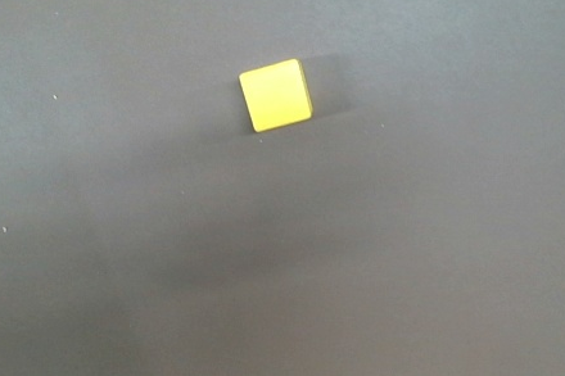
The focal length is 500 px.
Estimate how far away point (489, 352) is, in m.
0.533
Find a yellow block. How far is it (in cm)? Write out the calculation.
Location: (275, 90)
Endpoints: (268, 65), (285, 125)
Apparent size = sqrt((285 - 268)^2 + (125 - 65)^2) = 62 px
Physical size ≈ 5.0 cm
Distance from the camera = focal length * physical size / apparent size = 500 * 5.0 / 62 = 40.3 cm
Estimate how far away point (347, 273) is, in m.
0.513
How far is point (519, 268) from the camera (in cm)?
50.0
